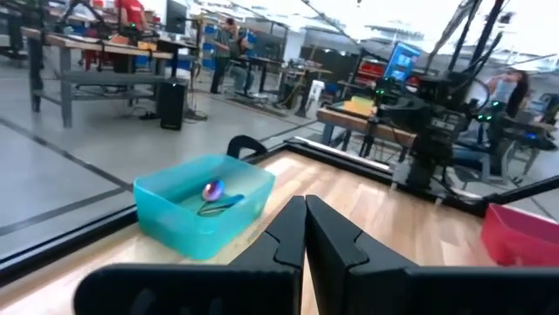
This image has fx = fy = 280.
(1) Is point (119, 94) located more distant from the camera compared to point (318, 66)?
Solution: No
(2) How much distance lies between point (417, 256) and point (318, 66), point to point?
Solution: About 4.67 m
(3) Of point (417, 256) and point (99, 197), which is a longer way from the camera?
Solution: Point (99, 197)
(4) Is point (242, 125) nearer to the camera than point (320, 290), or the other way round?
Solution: Point (320, 290)
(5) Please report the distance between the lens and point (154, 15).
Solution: About 3.55 m
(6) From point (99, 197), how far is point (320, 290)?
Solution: About 2.26 m
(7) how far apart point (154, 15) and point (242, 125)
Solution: About 1.85 m
